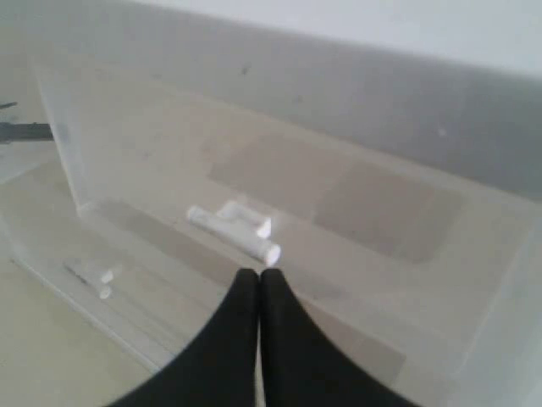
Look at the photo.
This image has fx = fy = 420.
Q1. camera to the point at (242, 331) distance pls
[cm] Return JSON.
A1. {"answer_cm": 8.2}

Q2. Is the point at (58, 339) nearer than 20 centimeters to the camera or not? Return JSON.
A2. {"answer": false}

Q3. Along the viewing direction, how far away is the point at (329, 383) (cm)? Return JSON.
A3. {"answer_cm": 6.5}

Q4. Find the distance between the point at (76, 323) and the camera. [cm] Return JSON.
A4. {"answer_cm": 29.2}

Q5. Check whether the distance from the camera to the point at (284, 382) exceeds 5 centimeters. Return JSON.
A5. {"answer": true}

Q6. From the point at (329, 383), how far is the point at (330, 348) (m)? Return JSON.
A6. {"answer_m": 0.013}

